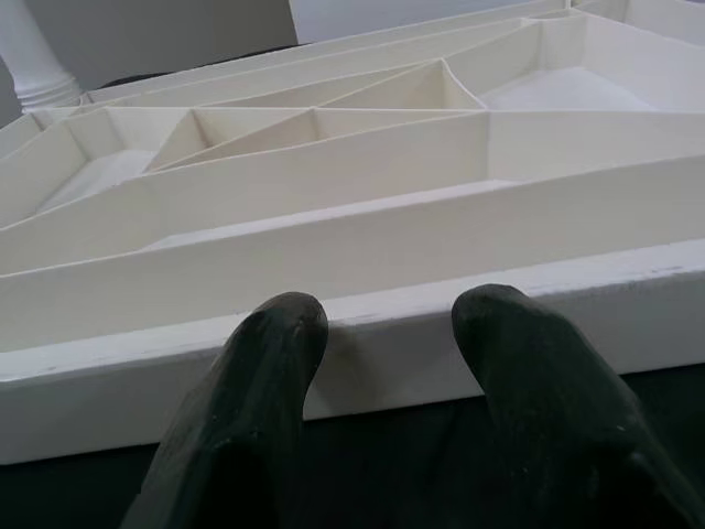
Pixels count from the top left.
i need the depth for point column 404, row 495 100 mm.
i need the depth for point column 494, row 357 81 mm.
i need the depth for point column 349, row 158 173 mm.
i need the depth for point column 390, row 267 112 mm.
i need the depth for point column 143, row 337 120 mm.
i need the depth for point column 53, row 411 106 mm.
